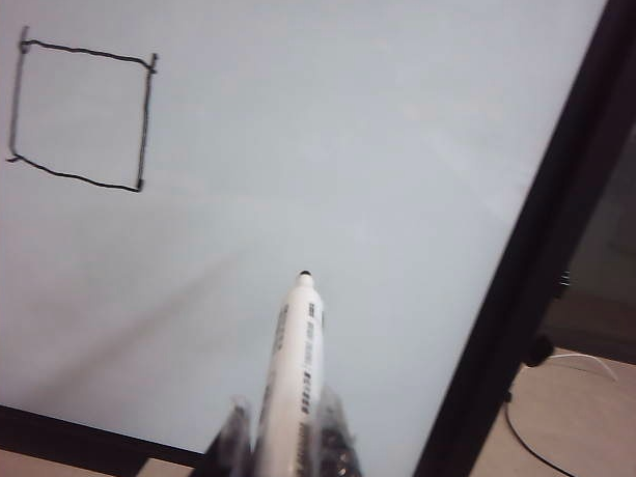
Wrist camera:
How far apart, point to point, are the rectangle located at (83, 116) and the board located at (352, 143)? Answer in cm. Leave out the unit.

17.3

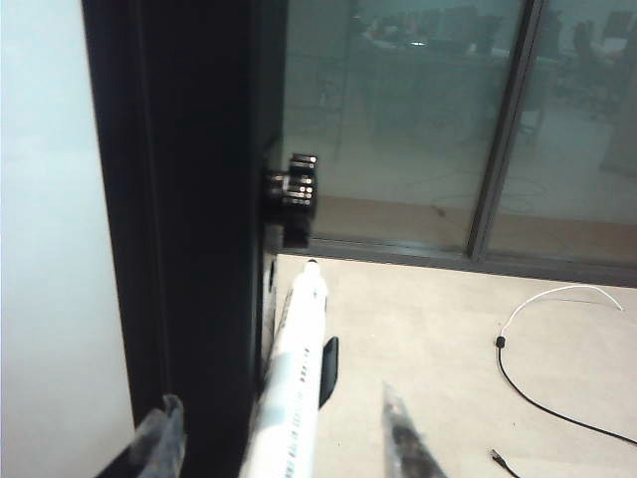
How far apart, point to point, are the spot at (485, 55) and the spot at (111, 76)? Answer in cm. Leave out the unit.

161.2

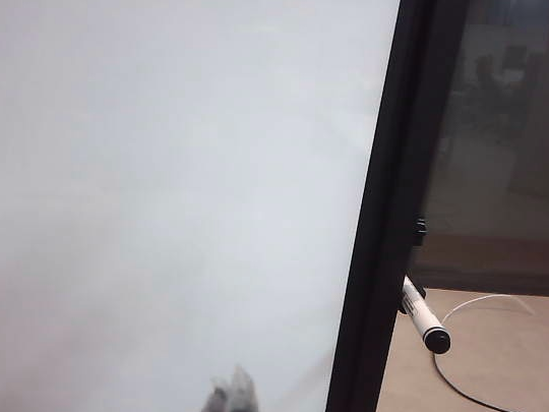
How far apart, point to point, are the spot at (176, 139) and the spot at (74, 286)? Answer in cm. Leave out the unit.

13.2

